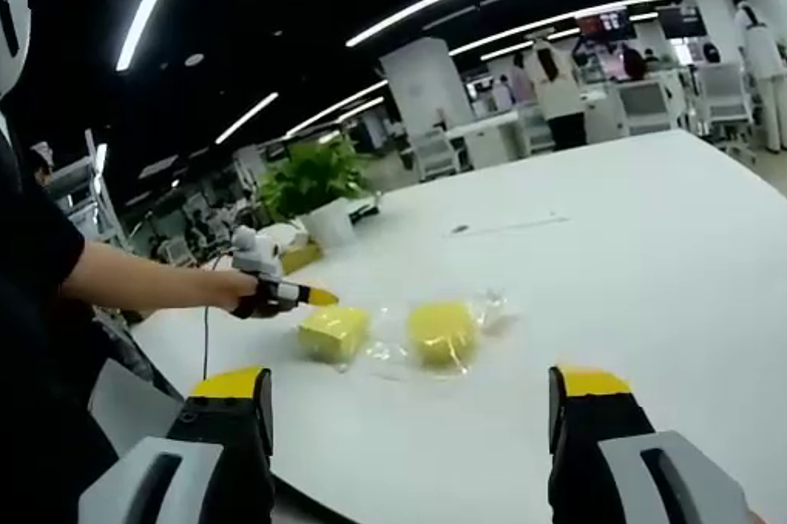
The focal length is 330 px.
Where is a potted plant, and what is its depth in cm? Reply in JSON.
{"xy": [310, 185], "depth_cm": 87.8}
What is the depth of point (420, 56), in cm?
516.7
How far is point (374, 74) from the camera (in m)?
5.31
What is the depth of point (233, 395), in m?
0.08
